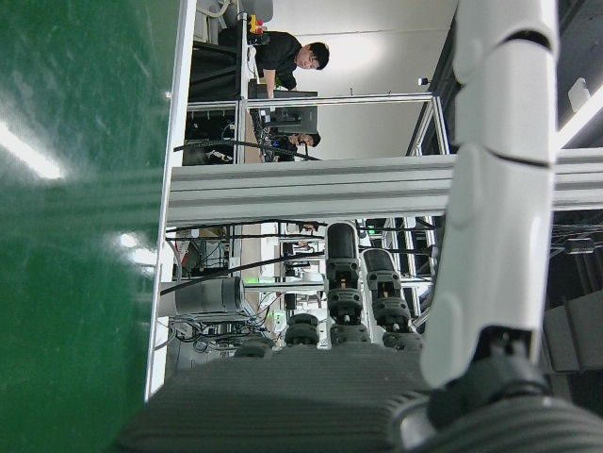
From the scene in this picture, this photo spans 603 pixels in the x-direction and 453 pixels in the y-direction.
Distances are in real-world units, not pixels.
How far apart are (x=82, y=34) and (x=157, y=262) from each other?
0.149m

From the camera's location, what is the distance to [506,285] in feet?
0.255

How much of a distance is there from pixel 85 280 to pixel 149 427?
0.415 ft

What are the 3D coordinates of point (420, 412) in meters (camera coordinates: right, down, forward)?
(0.022, 0.035, 0.083)

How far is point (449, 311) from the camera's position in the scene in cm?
8.3

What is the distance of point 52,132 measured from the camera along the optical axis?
16.6cm

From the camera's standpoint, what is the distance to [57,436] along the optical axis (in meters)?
0.165

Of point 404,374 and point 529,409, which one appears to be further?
point 404,374

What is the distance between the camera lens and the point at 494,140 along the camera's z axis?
8.3 centimetres

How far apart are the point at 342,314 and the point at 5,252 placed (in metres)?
0.138

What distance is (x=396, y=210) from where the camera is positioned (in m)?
0.458

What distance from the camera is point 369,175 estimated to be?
0.464 m

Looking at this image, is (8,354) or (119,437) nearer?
(119,437)

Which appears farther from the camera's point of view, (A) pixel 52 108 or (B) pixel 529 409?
(A) pixel 52 108

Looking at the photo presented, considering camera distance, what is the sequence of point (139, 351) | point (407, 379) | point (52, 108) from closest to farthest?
point (407, 379)
point (52, 108)
point (139, 351)

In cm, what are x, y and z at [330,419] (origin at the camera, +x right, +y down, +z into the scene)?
(0.5, 3.6, 8.2)

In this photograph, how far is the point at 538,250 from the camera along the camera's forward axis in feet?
0.261

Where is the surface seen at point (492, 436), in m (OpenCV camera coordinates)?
(0.031, 0.034, 0.071)

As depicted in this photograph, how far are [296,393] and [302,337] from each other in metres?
0.107

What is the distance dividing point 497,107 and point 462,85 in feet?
0.042

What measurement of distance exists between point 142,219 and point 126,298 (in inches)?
2.07

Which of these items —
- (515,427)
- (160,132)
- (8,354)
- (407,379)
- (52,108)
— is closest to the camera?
(515,427)

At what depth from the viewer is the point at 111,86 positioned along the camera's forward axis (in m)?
0.222
